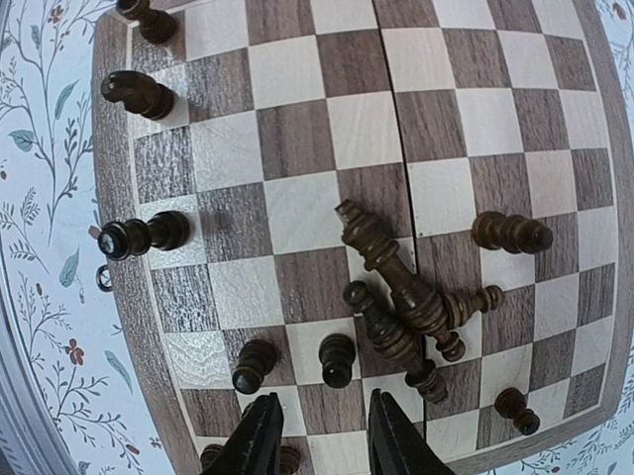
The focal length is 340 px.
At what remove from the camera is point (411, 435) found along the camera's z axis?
0.220 ft

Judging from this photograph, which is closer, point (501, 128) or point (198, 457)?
point (501, 128)

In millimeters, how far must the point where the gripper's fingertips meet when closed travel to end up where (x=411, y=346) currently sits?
47

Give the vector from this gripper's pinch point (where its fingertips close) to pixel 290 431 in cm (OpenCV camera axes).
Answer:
(-1.5, 4.4, 5.3)

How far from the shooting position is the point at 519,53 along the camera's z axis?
4.96 inches

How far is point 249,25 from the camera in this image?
12.9cm

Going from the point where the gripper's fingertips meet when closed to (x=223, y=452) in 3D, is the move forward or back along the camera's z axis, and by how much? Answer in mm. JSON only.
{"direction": "back", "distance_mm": 31}

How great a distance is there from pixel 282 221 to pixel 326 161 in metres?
0.03

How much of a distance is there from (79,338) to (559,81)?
31.2cm

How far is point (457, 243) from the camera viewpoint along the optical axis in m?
0.14

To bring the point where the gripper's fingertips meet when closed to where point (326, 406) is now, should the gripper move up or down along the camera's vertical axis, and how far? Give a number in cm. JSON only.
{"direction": "down", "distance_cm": 2.8}

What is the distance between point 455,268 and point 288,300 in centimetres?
7.2

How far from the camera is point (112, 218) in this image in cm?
14.0

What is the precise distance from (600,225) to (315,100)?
155mm

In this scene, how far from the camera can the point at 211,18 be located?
0.423ft

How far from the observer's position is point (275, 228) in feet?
0.45

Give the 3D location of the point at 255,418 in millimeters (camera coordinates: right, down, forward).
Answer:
(-16, 47, 77)

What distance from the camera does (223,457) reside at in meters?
0.06

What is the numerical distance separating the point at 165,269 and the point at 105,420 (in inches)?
5.68

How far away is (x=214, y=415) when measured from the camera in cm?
14.7

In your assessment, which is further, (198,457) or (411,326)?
(198,457)

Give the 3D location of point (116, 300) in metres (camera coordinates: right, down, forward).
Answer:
(-0.099, 0.032, 0.144)

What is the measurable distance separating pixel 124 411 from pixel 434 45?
10.78 inches

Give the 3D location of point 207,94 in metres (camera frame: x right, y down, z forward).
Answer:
(-0.048, -0.061, 0.133)
